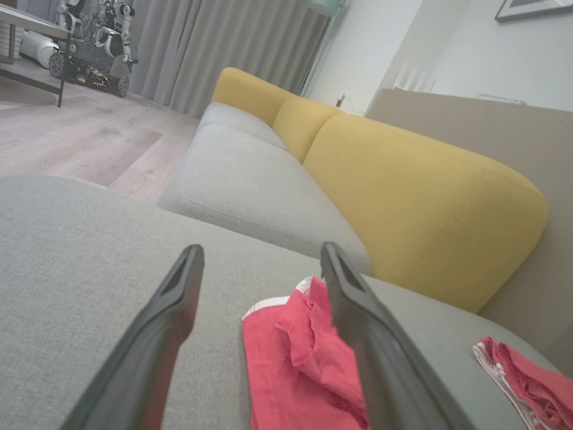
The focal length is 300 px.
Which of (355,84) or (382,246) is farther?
(355,84)

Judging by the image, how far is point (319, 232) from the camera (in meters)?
0.77

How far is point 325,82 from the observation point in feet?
9.56

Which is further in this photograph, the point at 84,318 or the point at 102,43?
the point at 102,43

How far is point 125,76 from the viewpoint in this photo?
2.92 meters

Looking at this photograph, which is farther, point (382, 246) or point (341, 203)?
point (341, 203)

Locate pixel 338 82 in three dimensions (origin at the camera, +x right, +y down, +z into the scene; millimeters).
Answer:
(438, -1112, 2599)

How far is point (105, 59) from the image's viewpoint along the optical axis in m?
2.79

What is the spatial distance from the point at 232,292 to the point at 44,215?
0.809 ft

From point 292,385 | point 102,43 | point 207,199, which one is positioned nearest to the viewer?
point 292,385

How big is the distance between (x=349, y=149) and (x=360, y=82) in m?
1.16

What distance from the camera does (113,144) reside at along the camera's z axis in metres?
1.66

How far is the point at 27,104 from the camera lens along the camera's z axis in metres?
1.64

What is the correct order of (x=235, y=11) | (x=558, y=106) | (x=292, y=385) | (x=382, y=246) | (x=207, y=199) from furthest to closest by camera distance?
(x=235, y=11)
(x=558, y=106)
(x=382, y=246)
(x=207, y=199)
(x=292, y=385)

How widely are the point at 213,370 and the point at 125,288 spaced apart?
121 millimetres

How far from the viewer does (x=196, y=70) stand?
134.56 inches

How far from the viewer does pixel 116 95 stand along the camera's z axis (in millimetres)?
2834

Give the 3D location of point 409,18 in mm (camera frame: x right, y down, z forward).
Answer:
(727, -1163, 1837)

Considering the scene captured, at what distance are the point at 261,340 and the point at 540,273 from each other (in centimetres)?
84.7

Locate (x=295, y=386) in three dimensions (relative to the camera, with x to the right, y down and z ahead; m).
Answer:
(0.008, 0.134, 0.229)

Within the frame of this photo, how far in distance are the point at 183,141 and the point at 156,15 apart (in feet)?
5.99

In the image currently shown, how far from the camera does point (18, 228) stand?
0.30 metres

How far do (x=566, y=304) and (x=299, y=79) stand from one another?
3.52 meters
